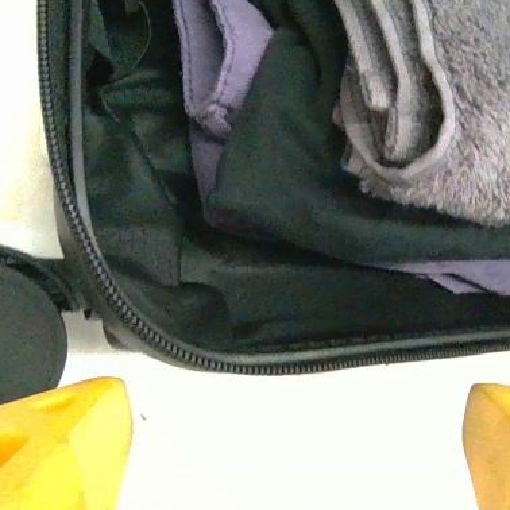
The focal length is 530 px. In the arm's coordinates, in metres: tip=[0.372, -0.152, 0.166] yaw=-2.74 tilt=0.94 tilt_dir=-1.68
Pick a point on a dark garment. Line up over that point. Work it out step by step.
Dark garment: pixel (289, 155)
Spot straight below the gripper: (88, 397)
Error right in the picture ≈ 0.038 m
Error up in the picture ≈ 0.083 m
Picture right, in the arm's axes = (cos(yaw), sin(yaw)) = (cos(-2.74), sin(-2.74)) = (-0.920, -0.391)
Picture up, in the arm's axes = (-sin(yaw), cos(yaw)) = (0.391, -0.920)
Move = error right × picture right + error up × picture up = 0.038 × (-0.920, -0.391) + 0.083 × (0.391, -0.920) = (-0.003, -0.091) m
Target = tip + move = (0.372, -0.152) + (-0.003, -0.091) = (0.369, -0.243) m
Distance to move = √((-0.003)² + (-0.091)²) = 0.091 m
Lined up before moving (within 0.02 m)? 0.091 ≥ 0.02, so no
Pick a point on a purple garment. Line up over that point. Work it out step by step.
Purple garment: pixel (208, 34)
Spot straight below the gripper: (88, 397)
Error right in the picture ≈ 0.016 m
Error up in the picture ≈ 0.143 m
Picture right, in the arm's axes = (cos(yaw), sin(yaw)) = (cos(-2.74), sin(-2.74)) = (-0.920, -0.391)
Picture up, in the arm's axes = (-sin(yaw), cos(yaw)) = (0.391, -0.920)
Move = error right × picture right + error up × picture up = 0.016 × (-0.920, -0.391) + 0.143 × (0.391, -0.920) = (0.041, -0.138) m
Target = tip + move = (0.372, -0.152) + (0.041, -0.138) = (0.413, -0.290) m
Distance to move = √(0.041² + (-0.138)²) = 0.144 m
Lined up before moving (within 0.02 m)? 0.144 ≥ 0.02, so no
